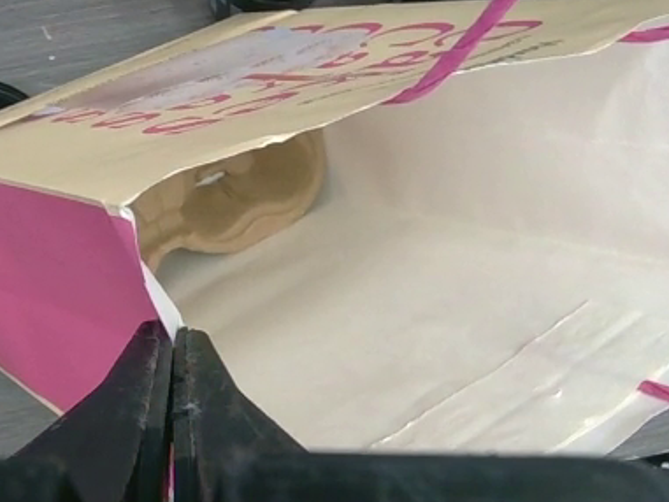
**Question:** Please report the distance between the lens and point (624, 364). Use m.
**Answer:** 0.257 m.

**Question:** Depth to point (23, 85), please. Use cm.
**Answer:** 45.3 cm.

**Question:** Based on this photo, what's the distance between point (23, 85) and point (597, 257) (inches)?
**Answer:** 13.6 in.

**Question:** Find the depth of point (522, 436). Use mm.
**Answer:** 233 mm.

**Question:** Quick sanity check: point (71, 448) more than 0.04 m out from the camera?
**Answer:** Yes.

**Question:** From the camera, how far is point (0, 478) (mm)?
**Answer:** 32 mm.

